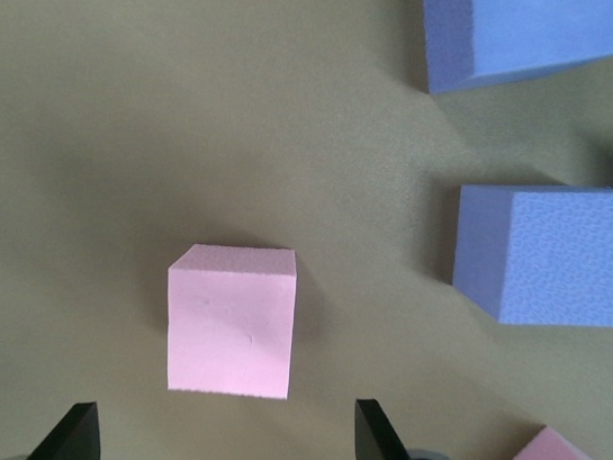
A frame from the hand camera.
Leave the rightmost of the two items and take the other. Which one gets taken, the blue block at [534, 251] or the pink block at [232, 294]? The pink block.
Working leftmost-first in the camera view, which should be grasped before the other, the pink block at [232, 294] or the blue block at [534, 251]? The pink block.
